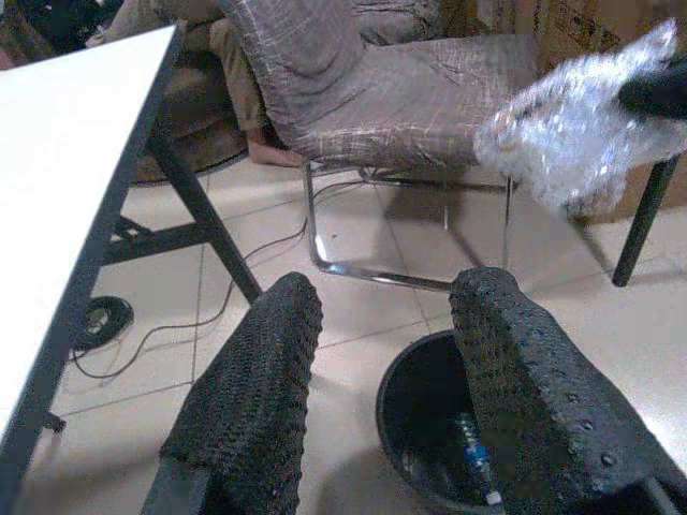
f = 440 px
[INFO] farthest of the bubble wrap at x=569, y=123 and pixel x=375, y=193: pixel x=375, y=193
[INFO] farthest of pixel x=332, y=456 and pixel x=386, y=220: pixel x=386, y=220
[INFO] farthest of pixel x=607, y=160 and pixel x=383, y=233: pixel x=383, y=233
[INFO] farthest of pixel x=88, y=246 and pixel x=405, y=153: pixel x=405, y=153
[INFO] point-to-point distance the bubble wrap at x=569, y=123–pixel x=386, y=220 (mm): 942
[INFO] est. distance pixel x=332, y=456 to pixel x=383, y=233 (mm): 566
